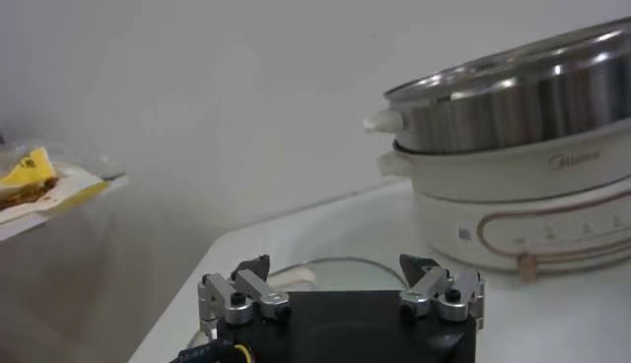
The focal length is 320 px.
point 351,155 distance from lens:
74.4 centimeters
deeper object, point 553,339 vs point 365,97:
point 365,97
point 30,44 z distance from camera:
68.6 centimeters
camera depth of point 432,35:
66.7 centimeters
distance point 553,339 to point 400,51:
57.8 centimeters
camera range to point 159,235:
81.0 centimeters
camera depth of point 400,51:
67.9 centimeters
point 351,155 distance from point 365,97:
13.2 centimeters
